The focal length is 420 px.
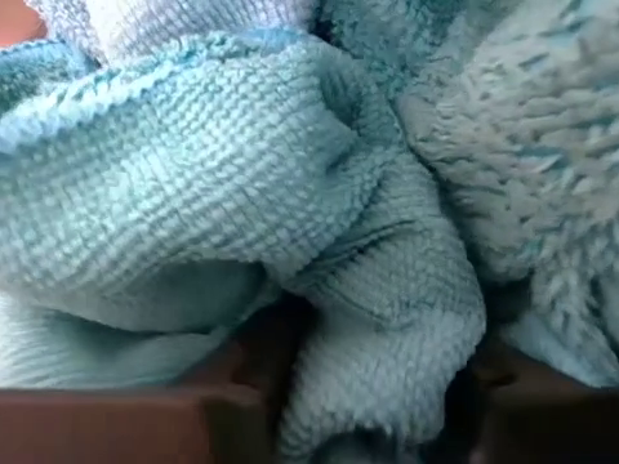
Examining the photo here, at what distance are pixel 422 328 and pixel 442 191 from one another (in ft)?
0.09

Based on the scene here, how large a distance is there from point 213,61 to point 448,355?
63mm

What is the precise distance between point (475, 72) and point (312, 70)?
0.03m

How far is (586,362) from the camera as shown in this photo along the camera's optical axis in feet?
0.24

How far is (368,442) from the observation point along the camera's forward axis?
0.217ft

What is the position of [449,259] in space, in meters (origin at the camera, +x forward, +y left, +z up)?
(0.075, -0.025, -0.005)

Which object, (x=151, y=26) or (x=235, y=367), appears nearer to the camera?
(x=235, y=367)

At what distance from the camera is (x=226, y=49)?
0.07 metres

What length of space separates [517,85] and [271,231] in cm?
4.8

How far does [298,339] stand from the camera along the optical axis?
79 mm

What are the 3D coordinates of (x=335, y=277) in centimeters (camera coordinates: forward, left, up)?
(7.5, -0.5, -0.8)

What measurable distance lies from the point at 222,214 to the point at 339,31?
5.3 cm

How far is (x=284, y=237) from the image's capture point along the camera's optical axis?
68 mm

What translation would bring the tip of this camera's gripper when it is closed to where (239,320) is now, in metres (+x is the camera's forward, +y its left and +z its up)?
(-0.027, 0.023, 0.003)

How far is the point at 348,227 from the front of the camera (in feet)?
0.25

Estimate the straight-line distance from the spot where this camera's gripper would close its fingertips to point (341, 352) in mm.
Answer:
39

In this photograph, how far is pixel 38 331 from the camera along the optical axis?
7.4 centimetres

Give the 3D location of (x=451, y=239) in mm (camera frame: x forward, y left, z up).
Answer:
(77, -26, -1)

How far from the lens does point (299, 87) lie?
0.07 meters

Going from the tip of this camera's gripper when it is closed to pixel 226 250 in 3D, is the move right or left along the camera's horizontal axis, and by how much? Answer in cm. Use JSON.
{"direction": "left", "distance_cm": 2.2}

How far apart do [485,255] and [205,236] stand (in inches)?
2.06

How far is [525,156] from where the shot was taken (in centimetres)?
7.2
